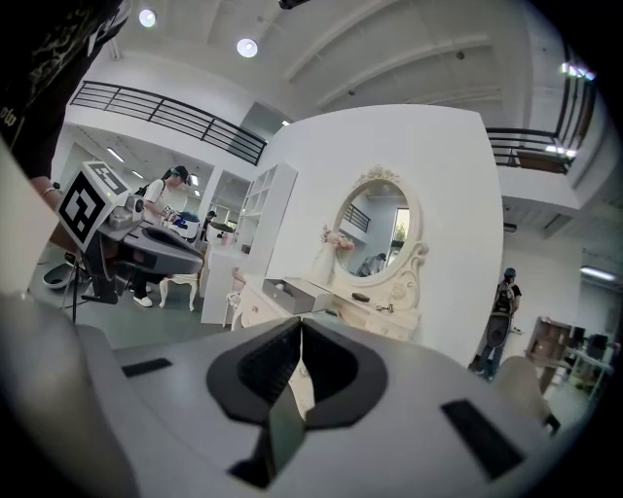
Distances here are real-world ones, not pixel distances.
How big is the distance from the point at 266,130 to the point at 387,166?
468.0 centimetres

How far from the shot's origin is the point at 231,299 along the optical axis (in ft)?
3.809

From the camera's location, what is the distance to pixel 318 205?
3.801ft

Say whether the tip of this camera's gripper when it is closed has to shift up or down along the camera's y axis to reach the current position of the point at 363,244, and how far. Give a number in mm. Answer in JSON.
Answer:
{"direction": "up", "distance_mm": 81}

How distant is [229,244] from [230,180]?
236.1cm

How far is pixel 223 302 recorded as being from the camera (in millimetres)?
1352

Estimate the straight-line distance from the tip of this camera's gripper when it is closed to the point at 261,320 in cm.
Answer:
61.0

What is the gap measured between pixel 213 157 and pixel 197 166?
0.634 m

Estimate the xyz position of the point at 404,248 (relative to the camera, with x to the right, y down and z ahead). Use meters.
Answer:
(0.450, -0.004, 0.590)

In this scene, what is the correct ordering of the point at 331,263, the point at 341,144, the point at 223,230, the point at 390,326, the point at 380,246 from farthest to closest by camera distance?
the point at 223,230
the point at 341,144
the point at 331,263
the point at 380,246
the point at 390,326

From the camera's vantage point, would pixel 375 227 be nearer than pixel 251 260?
Yes

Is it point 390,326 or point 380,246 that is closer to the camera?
point 390,326

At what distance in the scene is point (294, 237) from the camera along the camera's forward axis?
132.0cm

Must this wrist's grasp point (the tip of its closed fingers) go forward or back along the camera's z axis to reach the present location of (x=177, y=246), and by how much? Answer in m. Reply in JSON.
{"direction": "forward", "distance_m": 0.055}

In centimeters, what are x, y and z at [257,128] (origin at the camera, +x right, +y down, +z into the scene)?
(-141.4, -362.2, 357.3)

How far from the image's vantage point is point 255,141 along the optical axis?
342.7 cm

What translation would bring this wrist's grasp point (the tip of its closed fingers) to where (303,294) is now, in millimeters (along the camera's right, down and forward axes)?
(0, 149, 539)

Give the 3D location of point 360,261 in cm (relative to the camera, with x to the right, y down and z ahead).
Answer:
(31.7, 6.7, 80.1)

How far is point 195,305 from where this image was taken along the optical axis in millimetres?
1466

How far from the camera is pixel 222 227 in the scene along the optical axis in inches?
96.50

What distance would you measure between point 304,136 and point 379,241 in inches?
74.94

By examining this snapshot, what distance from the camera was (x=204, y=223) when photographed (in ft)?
9.796

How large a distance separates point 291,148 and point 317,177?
1211 mm

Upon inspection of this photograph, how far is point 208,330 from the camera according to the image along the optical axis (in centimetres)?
116.9

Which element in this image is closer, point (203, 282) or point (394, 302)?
point (394, 302)

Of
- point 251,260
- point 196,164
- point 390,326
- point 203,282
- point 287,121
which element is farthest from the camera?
point 287,121

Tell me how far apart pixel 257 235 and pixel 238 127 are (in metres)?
3.692
